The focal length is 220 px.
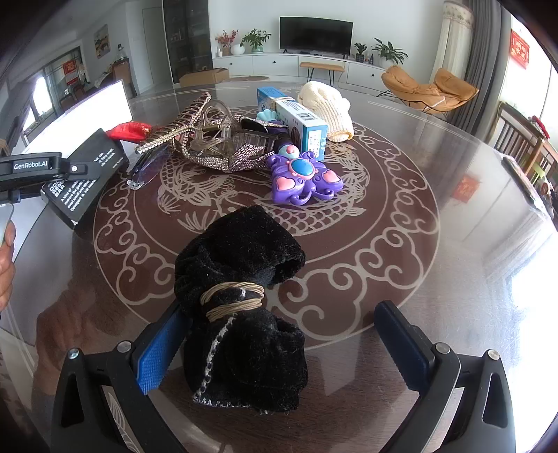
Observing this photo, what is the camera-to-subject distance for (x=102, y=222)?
0.153m

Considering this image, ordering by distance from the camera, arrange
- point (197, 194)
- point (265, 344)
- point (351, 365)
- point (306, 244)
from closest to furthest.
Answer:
point (265, 344) < point (351, 365) < point (306, 244) < point (197, 194)

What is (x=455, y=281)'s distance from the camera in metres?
0.121

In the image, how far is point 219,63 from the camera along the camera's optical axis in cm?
215.0

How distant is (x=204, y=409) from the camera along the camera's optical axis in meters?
0.079

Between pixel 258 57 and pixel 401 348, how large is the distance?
306.0 cm

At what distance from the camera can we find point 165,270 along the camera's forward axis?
0.127m

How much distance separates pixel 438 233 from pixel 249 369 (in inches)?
6.81

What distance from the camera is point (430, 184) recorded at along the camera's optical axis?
186mm

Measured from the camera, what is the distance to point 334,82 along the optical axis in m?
2.035

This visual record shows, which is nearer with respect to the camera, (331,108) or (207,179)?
(207,179)

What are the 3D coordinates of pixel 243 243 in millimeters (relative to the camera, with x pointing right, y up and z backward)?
(-19, -2, -102)

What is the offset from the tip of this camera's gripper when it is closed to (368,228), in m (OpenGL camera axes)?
(0.062, 0.044, -0.020)

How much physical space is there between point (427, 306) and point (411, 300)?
0.013 meters

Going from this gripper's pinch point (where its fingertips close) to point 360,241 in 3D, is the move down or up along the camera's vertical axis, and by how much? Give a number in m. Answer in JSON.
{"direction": "up", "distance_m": 0.035}

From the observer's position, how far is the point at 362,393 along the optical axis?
0.279ft

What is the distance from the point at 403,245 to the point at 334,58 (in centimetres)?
275.1

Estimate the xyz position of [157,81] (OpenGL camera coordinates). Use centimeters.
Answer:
(-261.7, 332.2, -300.7)

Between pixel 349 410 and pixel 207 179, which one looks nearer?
pixel 349 410

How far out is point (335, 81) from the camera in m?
2.024

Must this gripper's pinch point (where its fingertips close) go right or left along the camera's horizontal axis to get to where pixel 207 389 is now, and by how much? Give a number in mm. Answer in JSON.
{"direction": "left", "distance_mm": 30}

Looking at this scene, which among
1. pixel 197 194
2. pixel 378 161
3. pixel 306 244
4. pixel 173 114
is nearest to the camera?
pixel 306 244

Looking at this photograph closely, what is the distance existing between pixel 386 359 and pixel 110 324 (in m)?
0.173

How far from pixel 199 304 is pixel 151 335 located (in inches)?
1.06

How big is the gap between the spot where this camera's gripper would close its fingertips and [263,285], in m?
0.031

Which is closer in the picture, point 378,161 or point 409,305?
point 409,305

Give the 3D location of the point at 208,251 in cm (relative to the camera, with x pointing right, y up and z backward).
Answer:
(-3.6, -0.6, -10.1)
